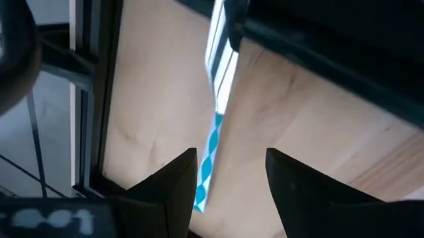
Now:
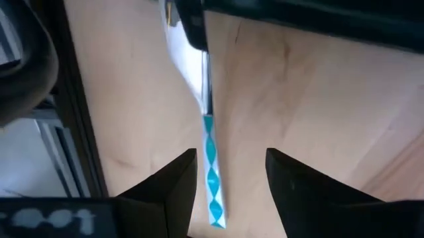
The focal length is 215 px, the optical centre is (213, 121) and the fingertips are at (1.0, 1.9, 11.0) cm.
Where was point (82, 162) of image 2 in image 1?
[93, 127]
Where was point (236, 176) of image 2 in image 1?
[226, 168]
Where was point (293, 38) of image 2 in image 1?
[299, 72]
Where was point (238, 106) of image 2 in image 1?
[243, 111]
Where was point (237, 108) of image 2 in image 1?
[242, 112]
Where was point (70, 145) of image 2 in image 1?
[90, 110]
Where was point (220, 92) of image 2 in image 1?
[232, 98]
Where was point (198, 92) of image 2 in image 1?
[215, 93]
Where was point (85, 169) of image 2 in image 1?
[93, 134]
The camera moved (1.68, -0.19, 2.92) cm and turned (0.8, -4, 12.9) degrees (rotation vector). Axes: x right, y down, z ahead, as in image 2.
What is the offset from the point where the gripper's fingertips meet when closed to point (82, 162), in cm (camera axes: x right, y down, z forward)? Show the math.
Same point in image 1: (93, 127)
Lens distortion: small
Corrected for the turn = (93, 127) rotated by (-0.8, 4, -12.9) degrees = (116, 154)
Parallax in x = 116 - 82 = 34 px
Pixels from centre = 116 - 213 = -97 px
Depth = (focal length * move right - pixels from centre * move ahead) / parallax = (215 * 1.68 - (-97) * 2.92) / 34 = (361.2 - (-283.24)) / 34 = 644.44 / 34 = 19.0 cm
Right of the camera ≈ -11.8 cm
Down from the camera ≈ 3.7 cm
From the fingertips = (right, down, depth) - fingertips = (-11.8, 3.7, 19.0) - (1.0, 1.9, 11.0) = (-12.8, 1.8, 8.0) cm
Would the fingertips close on that exact spot? no
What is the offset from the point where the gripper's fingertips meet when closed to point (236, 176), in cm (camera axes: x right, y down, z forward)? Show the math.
Same point in image 1: (226, 168)
Lens distortion: small
Corrected for the turn = (226, 168) rotated by (-0.8, 4, -12.9) degrees = (252, 166)
Parallax in x = 252 - 236 = 16 px
Pixels from centre = 252 - 213 = 39 px
Depth = (focal length * move right - pixels from centre * move ahead) / parallax = (215 * 1.68 - 39 * 2.92) / 16 = (361.2 - 113.88) / 16 = 247.32 / 16 = 15.5 cm
Right of the camera = (x - centre x) * depth / focal length = (236 - 213) * 15.5 / 215 = 1.7 cm
Down from the camera = (y - centre y) * depth / focal length = (176 - 121) * 15.5 / 215 = 4.0 cm
From the fingertips = (right, down, depth) - fingertips = (1.7, 4.0, 15.5) - (1.0, 1.9, 11.0) = (0.7, 2.1, 4.5) cm
Would the fingertips close on that exact spot? no
